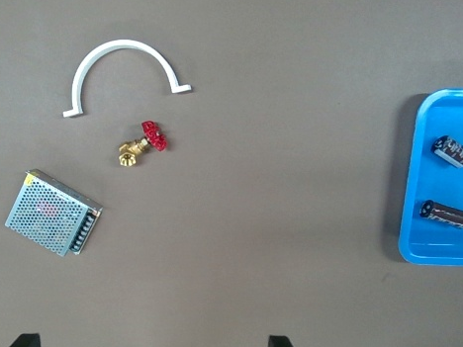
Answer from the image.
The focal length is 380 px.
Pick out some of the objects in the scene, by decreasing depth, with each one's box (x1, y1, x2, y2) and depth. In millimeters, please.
metal power supply: [5, 170, 102, 256], 616 mm
brass valve with red handle: [119, 121, 167, 167], 587 mm
white curved plastic handle: [63, 40, 192, 118], 569 mm

